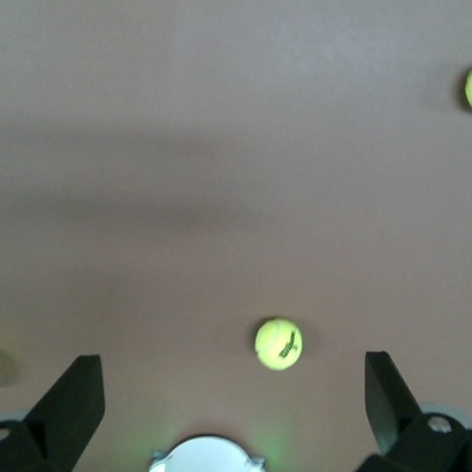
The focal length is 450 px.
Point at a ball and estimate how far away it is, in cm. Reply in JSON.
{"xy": [278, 345], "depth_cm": 62.2}
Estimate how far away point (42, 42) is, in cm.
56.3
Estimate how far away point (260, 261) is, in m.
0.648
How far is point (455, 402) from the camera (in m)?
0.717
